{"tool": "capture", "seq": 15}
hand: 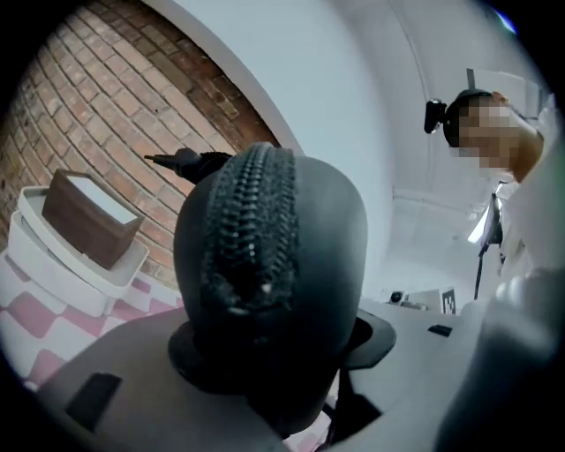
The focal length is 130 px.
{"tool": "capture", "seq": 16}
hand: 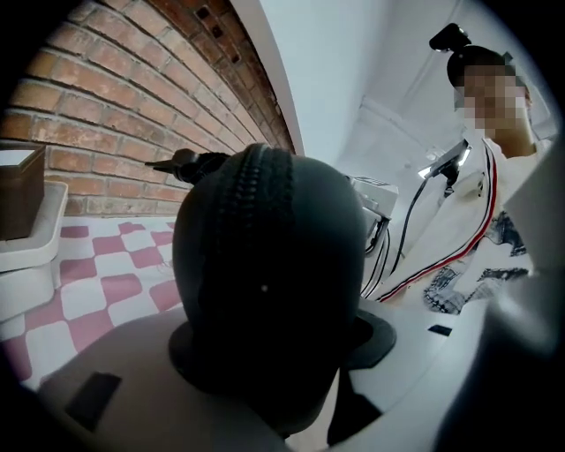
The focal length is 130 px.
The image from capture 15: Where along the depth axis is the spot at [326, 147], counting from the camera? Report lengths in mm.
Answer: 497 mm
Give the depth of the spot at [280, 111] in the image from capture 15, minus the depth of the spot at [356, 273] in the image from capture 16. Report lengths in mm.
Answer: 266 mm
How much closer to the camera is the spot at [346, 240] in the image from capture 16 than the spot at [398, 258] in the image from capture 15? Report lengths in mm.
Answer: 2459 mm
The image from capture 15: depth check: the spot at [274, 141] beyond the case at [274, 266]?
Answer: yes
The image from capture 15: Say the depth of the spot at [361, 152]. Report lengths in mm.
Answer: 715 mm
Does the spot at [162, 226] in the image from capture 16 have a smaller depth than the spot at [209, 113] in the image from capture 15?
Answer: no
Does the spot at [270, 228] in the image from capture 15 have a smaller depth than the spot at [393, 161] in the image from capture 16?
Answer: yes
